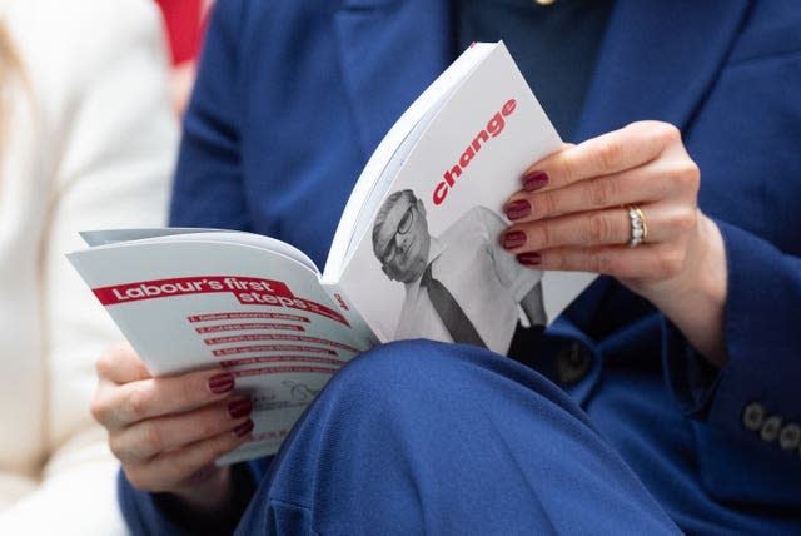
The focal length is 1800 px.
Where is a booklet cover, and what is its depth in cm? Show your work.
Position in the image: (369, 261)
Edge pixels: (140, 355), (557, 148)
Span in the image = √((557 - 140)² + (355 - 148)²) = 466 px
Actual span ≈ 23.0 cm
Distance = focal length · actual span / span in the image = 1800 · 23.0 / 466 = 88.8 cm
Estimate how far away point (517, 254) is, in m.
0.94
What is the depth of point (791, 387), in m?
0.97
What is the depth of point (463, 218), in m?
0.90
